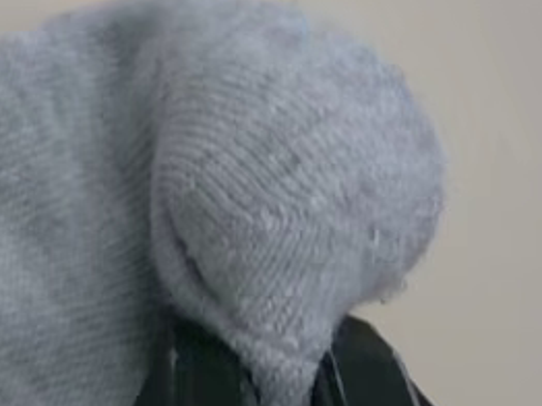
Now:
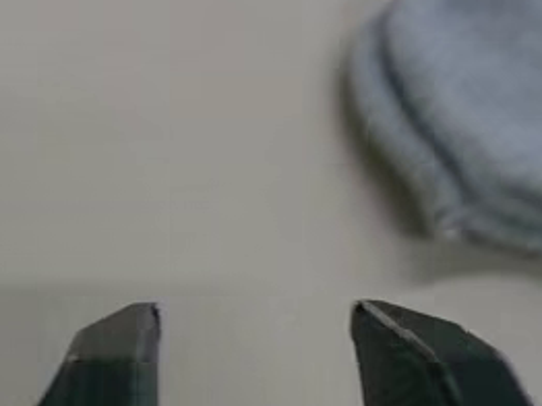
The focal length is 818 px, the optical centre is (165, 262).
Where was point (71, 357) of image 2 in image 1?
on the gripper
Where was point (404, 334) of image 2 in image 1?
on the gripper
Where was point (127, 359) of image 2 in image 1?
on the gripper
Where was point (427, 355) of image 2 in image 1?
on the gripper
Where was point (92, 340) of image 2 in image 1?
on the gripper
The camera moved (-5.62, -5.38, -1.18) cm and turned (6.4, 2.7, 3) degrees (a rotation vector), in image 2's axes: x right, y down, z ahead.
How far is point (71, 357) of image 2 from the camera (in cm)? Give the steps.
Match in image 1: it moves with the camera, so can't triangulate
Depth by eye ≈ 7.6 cm
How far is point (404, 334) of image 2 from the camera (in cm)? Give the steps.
Match in image 1: it moves with the camera, so can't triangulate
Depth by eye ≈ 8.1 cm
